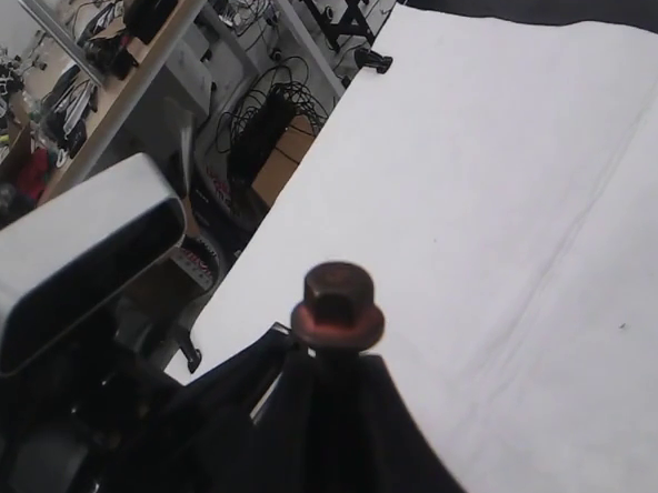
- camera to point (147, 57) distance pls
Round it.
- 1.29 metres.
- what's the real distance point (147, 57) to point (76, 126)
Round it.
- 0.24 metres.
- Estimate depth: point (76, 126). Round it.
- 1.33 metres.
